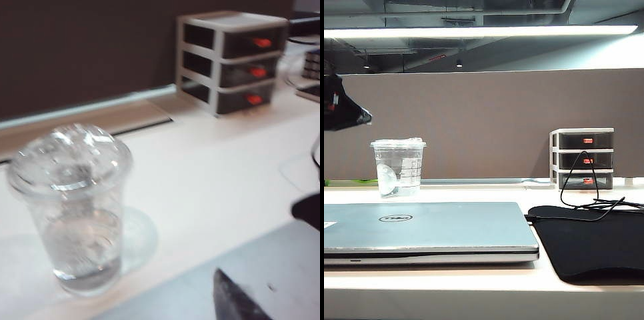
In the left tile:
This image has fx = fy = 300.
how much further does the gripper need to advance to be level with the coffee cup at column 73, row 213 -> 10 cm in the pointing direction.
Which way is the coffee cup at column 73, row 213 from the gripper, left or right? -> My answer: left.
